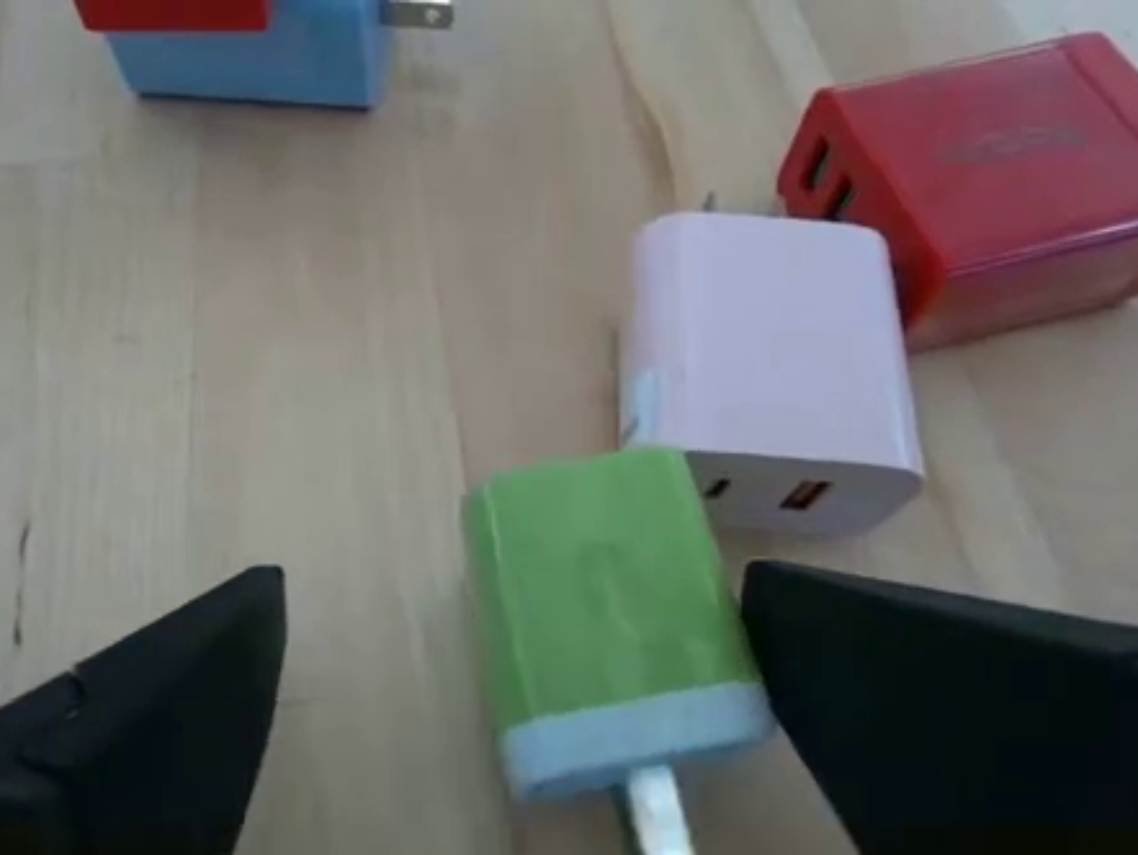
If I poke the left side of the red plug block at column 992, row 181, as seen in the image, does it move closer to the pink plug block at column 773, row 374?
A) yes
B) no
B) no
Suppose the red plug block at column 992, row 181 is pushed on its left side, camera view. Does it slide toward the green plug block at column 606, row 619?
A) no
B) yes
A) no
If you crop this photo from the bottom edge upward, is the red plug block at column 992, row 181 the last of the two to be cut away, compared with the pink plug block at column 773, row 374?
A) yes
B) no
A) yes
